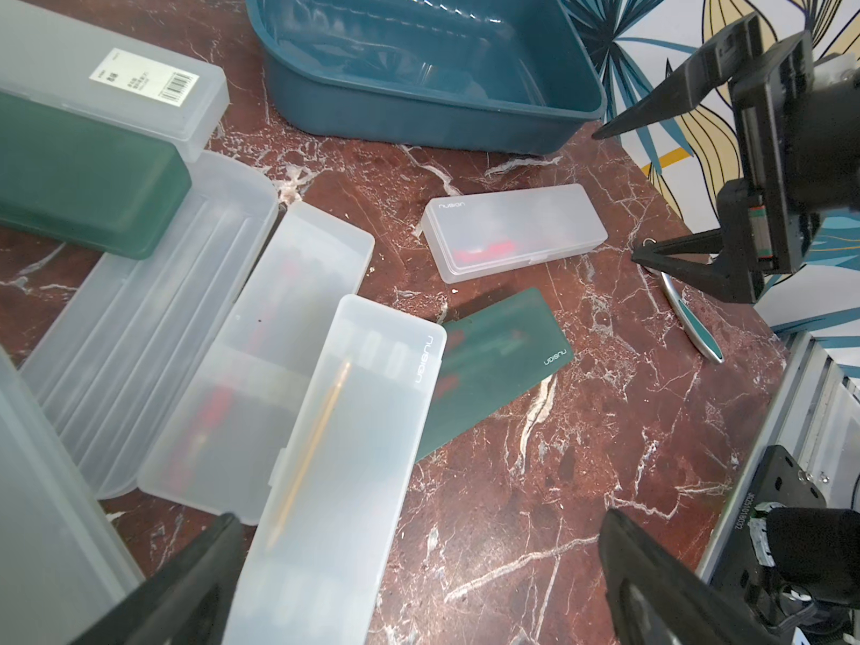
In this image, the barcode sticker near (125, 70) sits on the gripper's left.
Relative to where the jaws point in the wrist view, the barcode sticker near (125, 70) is 12 cm up.
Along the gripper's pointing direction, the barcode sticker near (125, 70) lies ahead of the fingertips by 23 cm.
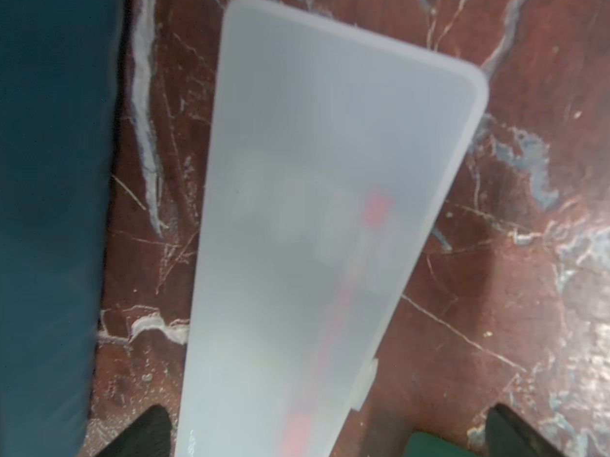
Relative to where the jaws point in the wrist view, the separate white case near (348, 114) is 7 cm up.
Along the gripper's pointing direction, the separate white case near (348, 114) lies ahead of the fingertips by 5 cm.
